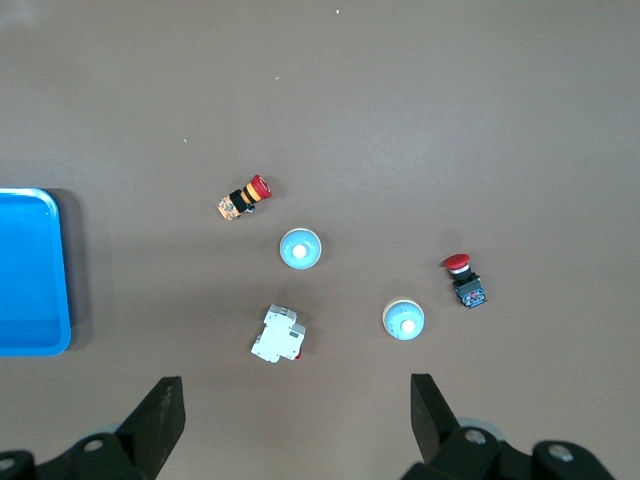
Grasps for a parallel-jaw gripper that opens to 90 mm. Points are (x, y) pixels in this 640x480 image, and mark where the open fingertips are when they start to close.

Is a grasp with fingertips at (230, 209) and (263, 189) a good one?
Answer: No

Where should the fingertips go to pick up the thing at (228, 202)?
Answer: [[235, 183], [258, 215]]

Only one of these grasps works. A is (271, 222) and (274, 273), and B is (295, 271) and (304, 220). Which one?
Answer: B

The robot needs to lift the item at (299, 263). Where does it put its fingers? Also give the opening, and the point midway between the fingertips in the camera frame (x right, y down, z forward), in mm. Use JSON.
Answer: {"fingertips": [[277, 234], [325, 258]], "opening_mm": 81, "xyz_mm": [-32, 8, 594]}

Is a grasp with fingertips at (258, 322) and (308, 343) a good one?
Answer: Yes

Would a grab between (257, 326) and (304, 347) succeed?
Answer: Yes

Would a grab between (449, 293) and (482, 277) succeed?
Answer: Yes

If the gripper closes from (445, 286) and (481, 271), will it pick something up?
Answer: Yes

